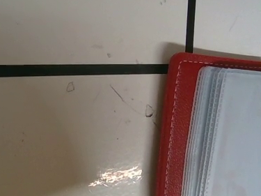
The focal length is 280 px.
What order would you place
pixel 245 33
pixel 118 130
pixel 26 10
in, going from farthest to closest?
pixel 245 33 > pixel 118 130 > pixel 26 10

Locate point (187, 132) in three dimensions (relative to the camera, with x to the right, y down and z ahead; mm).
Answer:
(24, 15, 120)

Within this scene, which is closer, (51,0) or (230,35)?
(51,0)

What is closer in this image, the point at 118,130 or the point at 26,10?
the point at 26,10

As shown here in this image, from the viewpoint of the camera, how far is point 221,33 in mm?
128

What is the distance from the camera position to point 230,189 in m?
0.13

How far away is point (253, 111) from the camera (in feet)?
0.42

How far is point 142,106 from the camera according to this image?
0.12 m

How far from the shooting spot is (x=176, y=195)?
121mm

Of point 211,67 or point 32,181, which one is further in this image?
point 211,67

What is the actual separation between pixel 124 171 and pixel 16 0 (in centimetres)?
7.6

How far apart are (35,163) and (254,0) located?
11.9cm

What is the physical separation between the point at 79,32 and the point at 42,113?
0.105 ft

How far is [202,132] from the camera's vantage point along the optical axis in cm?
12.2

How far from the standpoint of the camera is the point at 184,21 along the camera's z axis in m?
0.12

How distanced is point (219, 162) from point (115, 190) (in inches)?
1.93

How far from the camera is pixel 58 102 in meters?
0.10

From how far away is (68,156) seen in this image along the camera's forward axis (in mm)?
103

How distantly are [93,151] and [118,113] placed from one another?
1.8 cm

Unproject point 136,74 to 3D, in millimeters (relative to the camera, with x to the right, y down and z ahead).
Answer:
(2, -9, 112)

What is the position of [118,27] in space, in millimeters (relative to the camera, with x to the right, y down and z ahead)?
(-5, -26, 106)

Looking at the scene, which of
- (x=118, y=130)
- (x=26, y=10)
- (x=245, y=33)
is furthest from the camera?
(x=245, y=33)
